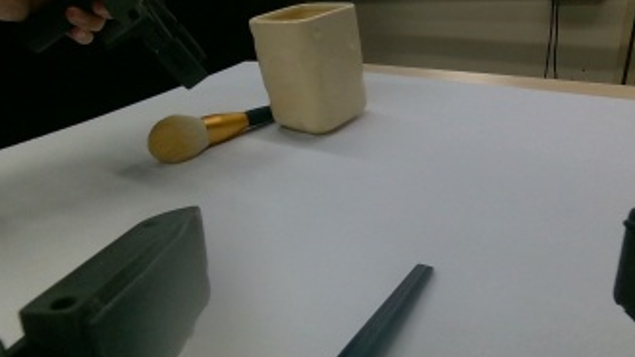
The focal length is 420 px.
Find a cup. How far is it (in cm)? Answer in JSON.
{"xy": [305, 33], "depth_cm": 35.5}
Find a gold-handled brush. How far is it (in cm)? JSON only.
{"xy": [184, 136], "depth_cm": 38.7}
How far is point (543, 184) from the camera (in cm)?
29.2
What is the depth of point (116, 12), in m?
0.321
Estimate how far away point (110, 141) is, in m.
0.467
